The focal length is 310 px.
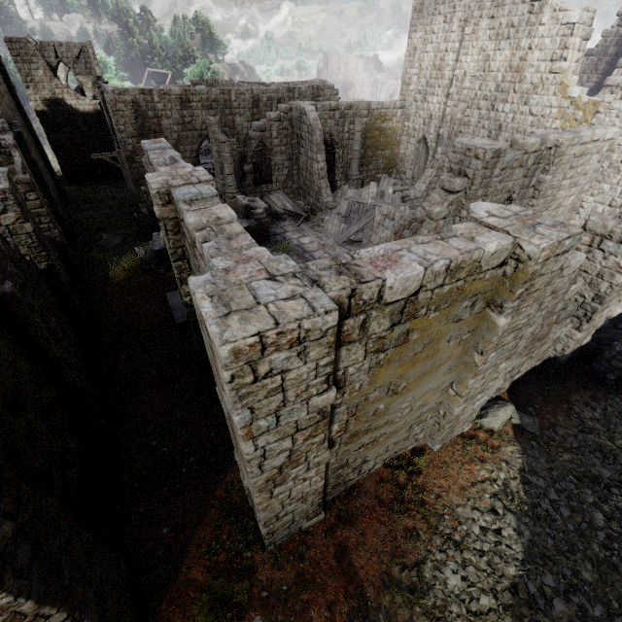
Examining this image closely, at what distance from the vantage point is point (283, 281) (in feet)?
11.9

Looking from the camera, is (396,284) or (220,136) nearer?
(396,284)

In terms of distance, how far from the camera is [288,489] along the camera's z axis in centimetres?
523

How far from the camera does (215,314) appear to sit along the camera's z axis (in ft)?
10.3

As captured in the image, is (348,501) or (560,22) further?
(560,22)

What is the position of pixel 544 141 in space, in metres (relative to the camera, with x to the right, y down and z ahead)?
(9.11, -6.61, 12.12)

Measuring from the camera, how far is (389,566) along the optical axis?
6320 millimetres

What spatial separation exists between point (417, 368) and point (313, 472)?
256cm

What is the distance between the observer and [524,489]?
7430 mm

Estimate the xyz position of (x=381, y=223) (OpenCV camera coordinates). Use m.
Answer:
(2.48, -3.09, 10.93)

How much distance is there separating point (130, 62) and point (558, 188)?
320 ft

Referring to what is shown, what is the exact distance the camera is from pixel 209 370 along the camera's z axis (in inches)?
380

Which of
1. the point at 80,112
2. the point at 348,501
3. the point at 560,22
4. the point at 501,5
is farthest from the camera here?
the point at 80,112

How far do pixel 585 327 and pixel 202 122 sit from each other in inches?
944

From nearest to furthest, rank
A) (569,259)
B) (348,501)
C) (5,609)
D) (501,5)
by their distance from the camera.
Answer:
(5,609) → (569,259) → (348,501) → (501,5)

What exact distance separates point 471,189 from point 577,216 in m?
10.3

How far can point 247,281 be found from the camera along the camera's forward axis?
3.59 metres

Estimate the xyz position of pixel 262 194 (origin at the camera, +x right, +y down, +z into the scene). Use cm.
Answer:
(-348, -839, 2247)

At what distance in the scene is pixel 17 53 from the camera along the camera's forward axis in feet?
80.1

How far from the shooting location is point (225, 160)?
1956cm

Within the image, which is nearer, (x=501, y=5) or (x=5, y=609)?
(x=5, y=609)

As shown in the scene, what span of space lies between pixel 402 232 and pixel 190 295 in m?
6.98

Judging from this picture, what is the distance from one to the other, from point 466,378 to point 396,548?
388 cm
